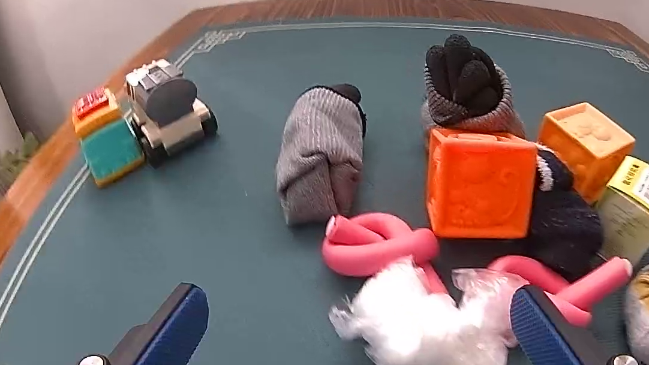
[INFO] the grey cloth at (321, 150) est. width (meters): 0.050
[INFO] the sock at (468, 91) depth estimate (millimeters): 210
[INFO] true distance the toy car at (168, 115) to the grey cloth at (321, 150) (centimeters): 14.3
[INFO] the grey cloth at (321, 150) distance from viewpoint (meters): 0.212
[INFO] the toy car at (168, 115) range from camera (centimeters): 26.2
